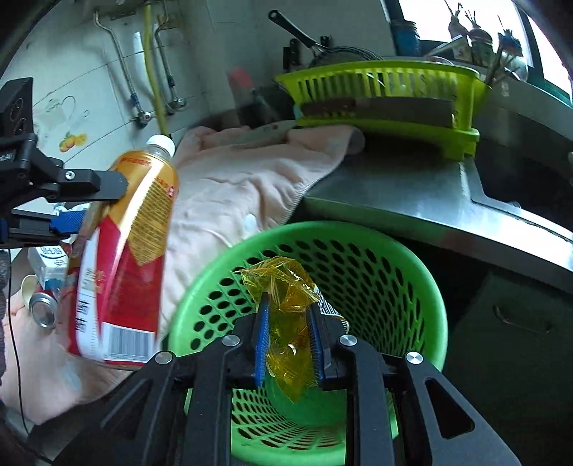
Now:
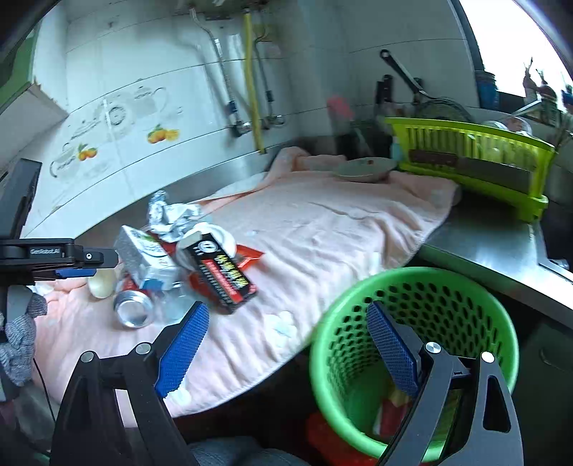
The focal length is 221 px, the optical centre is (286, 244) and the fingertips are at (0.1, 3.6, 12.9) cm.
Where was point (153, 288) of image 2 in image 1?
[54, 287]
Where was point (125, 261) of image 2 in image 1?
[34, 267]
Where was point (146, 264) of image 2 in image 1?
[44, 266]
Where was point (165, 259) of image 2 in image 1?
[63, 259]
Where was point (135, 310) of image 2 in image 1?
[44, 311]
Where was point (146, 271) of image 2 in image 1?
[44, 272]
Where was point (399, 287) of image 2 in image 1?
[277, 250]
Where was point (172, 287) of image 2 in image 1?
[67, 283]
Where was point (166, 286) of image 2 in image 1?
[63, 284]
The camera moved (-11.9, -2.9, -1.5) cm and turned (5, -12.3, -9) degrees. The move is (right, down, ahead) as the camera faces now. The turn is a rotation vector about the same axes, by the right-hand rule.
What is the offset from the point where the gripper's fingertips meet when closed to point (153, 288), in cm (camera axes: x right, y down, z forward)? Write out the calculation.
Match in image 1: (54, 287)
Lens distortion: too large to triangulate
Estimated depth ≈ 25.0 cm
Right of the camera ≈ -17.6 cm
Down from the camera ≈ 5.8 cm
From the fingertips = (right, down, depth) − fingertips = (-17.6, 5.8, 25.0) − (0.1, 3.6, 12.9) = (-17.7, 2.2, 12.1) cm
Between the fingers? no
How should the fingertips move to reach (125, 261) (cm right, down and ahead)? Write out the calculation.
Match in image 1: (34, 267)
Lens distortion: too large to triangulate
Estimated depth ≈ 25.7 cm
Right of the camera ≈ -23.2 cm
Down from the camera ≈ 2.5 cm
From the fingertips = (right, down, depth) − fingertips = (-23.2, 2.5, 25.7) − (0.1, 3.6, 12.9) = (-23.3, -1.1, 12.8) cm
Between the fingers? no
